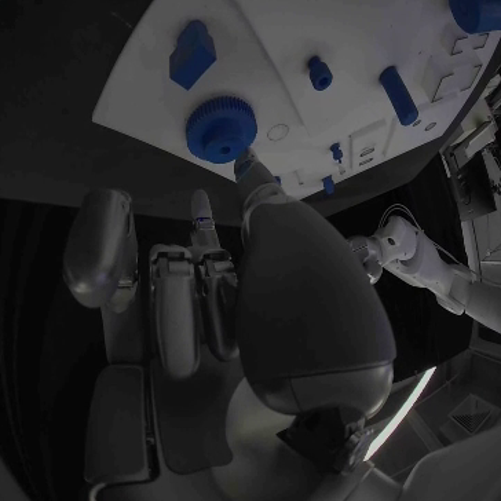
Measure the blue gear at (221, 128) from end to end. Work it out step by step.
True size: about 4.8 cm
Edges: (221, 97), (221, 163)
Size in pixels = 163 - 97 = 66 px
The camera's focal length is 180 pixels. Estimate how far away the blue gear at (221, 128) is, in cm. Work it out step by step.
Depth = focal length * true size / size in pixels = 180 * 4.8 / 66 = 13.1 cm
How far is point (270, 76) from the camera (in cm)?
11.6
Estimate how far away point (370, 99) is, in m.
0.130
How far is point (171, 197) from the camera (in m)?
0.250
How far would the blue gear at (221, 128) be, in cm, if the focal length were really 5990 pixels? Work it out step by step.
Depth = focal length * true size / size in pixels = 5990 * 4.8 / 66 = 435.6 cm
